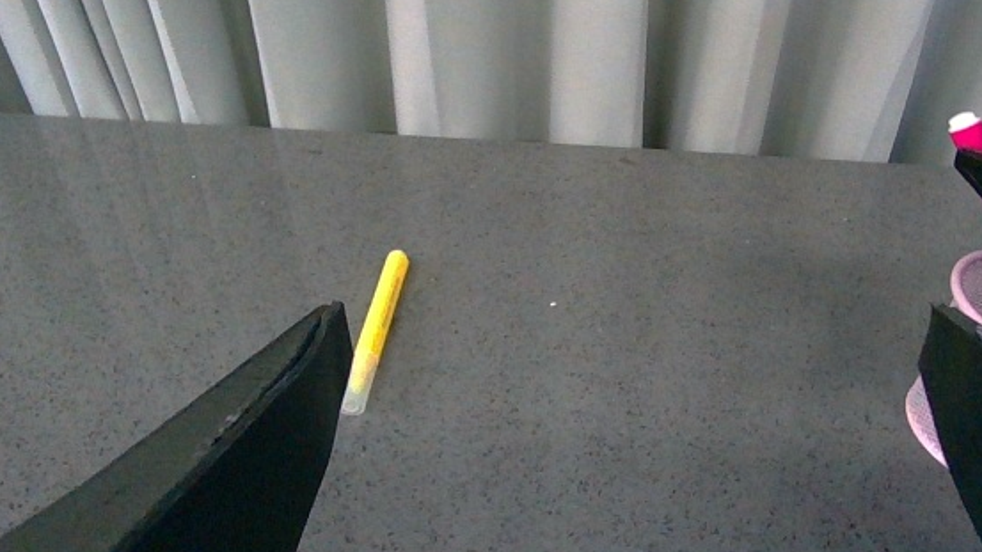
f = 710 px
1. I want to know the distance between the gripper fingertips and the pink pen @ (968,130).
About 28.2 centimetres
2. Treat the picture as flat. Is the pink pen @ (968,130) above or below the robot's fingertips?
Above
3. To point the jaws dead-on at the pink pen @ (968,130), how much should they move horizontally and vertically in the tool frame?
17.4 centimetres right; 6.9 centimetres down
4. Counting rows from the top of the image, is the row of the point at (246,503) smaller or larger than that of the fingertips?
Larger
